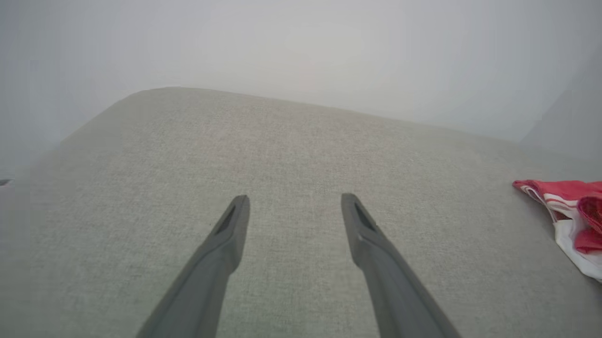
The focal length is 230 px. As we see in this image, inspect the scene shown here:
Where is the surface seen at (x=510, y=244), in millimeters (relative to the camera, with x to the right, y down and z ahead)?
(209, 80, 217)

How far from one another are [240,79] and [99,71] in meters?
0.335

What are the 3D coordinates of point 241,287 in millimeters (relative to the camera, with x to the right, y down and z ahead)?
(-41, 91, 167)

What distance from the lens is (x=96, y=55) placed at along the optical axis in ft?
1.670

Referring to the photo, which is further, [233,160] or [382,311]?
[233,160]

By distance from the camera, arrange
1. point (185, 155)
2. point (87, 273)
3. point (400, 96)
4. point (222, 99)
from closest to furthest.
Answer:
point (87, 273) < point (185, 155) < point (222, 99) < point (400, 96)

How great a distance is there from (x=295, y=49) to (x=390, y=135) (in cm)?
30.6

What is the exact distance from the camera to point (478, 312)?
6.80 inches

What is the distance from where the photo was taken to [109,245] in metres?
0.174

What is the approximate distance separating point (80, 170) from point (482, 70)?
0.785 m

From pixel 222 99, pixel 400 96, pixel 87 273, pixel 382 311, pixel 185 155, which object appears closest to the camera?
pixel 382 311

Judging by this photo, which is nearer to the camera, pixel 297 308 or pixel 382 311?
pixel 382 311

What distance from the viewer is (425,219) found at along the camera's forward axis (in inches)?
8.99

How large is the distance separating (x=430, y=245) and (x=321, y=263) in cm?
10.5

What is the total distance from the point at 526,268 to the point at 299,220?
0.706 ft

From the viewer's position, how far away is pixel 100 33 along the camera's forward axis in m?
0.482

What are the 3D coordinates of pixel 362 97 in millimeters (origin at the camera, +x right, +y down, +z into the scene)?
(163, -166, 583)

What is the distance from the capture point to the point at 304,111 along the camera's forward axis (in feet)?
1.224

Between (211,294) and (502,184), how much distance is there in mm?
353

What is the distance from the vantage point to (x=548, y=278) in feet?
0.643

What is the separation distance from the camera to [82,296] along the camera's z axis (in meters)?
0.147

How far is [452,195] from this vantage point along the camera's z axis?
25.5cm

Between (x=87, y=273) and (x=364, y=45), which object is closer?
(x=87, y=273)
